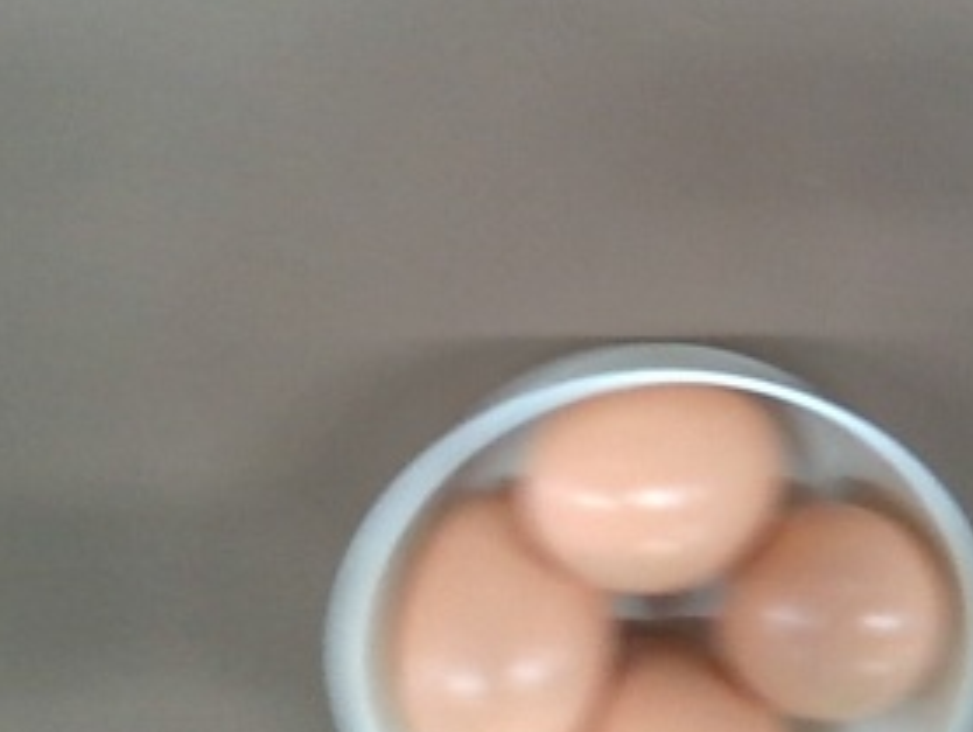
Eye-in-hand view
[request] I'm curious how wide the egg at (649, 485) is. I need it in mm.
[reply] Approximately 46 millimeters.
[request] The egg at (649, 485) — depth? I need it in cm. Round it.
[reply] Estimated at 23 centimeters.
